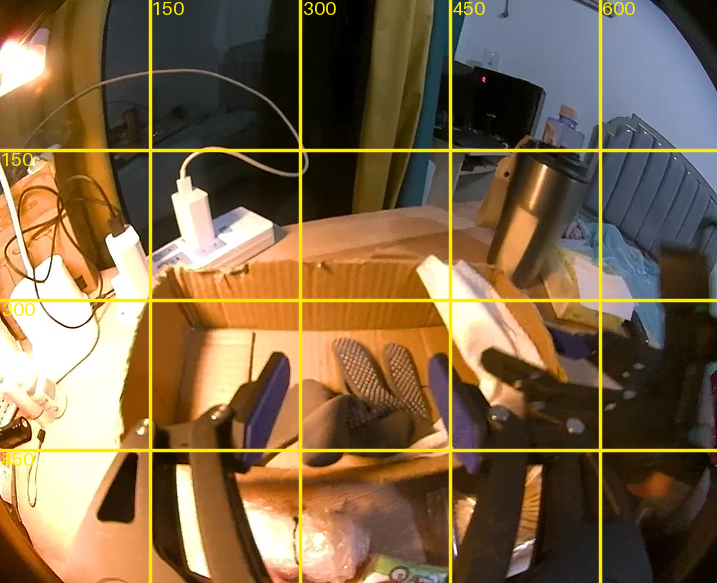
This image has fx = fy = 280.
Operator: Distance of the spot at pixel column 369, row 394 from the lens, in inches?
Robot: 6.6
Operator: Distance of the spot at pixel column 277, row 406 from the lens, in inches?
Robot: 3.7
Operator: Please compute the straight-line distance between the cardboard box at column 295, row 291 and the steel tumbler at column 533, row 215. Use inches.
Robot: 9.4
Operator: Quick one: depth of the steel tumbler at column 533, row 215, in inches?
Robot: 9.1
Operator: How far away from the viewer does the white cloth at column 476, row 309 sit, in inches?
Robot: 6.8
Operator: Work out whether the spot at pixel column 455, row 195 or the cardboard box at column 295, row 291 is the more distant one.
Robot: spot at pixel column 455, row 195
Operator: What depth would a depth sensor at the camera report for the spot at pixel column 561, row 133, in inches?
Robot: 9.5
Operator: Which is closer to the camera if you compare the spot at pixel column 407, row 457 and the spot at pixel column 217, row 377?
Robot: spot at pixel column 407, row 457
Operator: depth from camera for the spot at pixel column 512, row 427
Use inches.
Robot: 2.6
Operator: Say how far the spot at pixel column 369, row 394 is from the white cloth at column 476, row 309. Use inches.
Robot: 3.5
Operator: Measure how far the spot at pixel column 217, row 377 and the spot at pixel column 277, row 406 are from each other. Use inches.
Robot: 4.4
